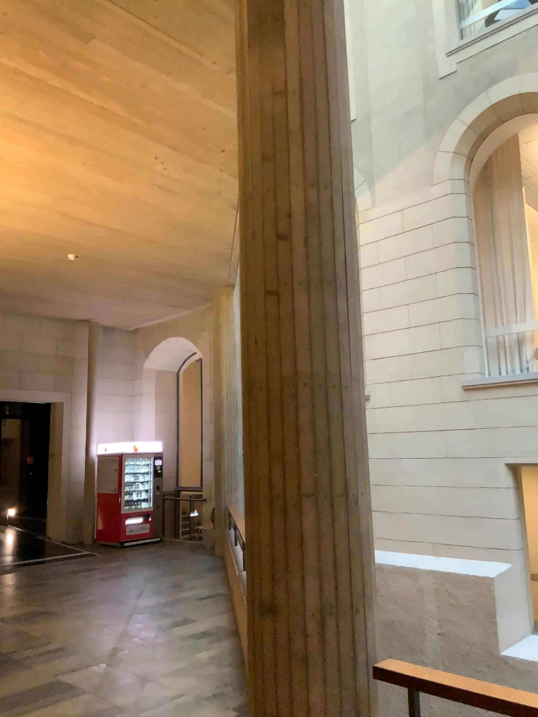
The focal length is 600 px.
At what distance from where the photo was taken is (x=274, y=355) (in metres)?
2.45

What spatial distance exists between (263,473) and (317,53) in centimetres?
185

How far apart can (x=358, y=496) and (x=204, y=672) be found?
10.0 feet

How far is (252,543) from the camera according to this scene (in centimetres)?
240

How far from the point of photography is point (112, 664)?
15.6 feet

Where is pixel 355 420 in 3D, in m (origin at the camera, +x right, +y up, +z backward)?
(0.36, -0.29, -2.46)

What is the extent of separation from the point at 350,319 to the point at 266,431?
587 millimetres

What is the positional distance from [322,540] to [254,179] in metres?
1.57

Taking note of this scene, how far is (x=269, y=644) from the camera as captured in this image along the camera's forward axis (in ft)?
7.46

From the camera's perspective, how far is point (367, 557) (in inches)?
94.0

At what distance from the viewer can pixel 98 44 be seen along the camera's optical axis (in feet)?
14.3

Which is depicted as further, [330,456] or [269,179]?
[269,179]

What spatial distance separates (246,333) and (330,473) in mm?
683

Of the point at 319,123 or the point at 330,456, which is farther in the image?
the point at 319,123

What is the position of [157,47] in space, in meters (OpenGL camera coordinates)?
(-0.84, 2.29, -4.50)

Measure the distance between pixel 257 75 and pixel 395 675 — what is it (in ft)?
8.38

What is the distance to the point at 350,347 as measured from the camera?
2.49 m

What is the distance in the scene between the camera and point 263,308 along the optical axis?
8.26 ft

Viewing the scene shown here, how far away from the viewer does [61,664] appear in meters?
4.73

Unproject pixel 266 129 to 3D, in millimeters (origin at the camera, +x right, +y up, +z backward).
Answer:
(-7, 987, -2652)
